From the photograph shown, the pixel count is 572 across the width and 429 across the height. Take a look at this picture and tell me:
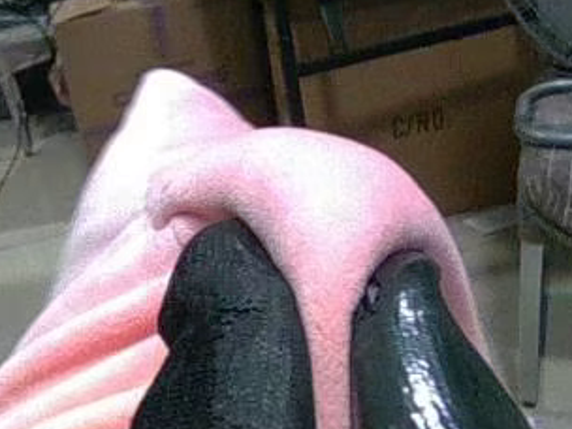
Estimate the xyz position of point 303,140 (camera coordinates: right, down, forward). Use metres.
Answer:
(0.002, -0.009, 0.093)

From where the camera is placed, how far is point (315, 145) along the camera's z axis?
92 mm

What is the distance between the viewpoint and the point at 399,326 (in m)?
0.07

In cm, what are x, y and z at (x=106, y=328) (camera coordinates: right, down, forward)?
(-3.0, 1.9, 12.7)

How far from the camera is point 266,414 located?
0.06 m

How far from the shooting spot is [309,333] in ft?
0.23

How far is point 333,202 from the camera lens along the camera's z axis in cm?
7.8

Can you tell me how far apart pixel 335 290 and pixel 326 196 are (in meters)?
0.01

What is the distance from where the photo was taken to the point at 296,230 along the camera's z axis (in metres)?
0.08

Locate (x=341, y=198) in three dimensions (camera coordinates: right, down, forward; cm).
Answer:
(0.6, -0.2, 7.9)

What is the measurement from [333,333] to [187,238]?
0.04 meters

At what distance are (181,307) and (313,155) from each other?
24 millimetres

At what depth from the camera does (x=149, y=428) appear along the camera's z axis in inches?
2.62

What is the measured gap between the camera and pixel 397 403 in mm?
65

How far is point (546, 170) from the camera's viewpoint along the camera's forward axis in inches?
40.33
